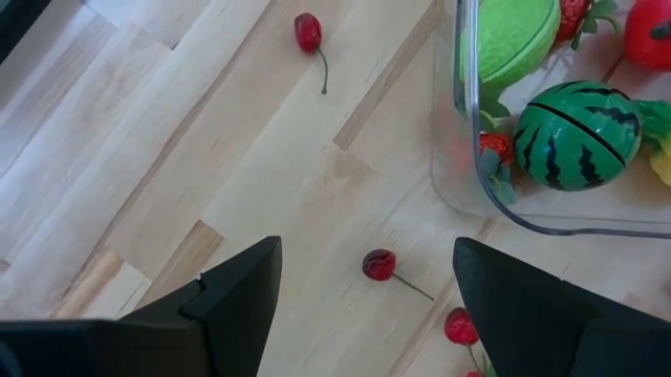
The surface at (147, 169) lies at roughly 23.5 cm from the camera.
The segment joining the surface at (142, 108) and the surface at (368, 156) has a length of 16.3 cm.
For the surface at (608, 98) versus the surface at (560, 200), closer to the camera is the surface at (608, 98).
Looking through the camera, the surface at (515, 97) is about 23.5 cm away.
Judging by eye, the surface at (22, 38) is 24.3 cm from the camera.
Relative to the camera, the surface at (142, 108) sits at a depth of 23.8 cm.
The depth of the surface at (368, 156) is 23.4 cm.
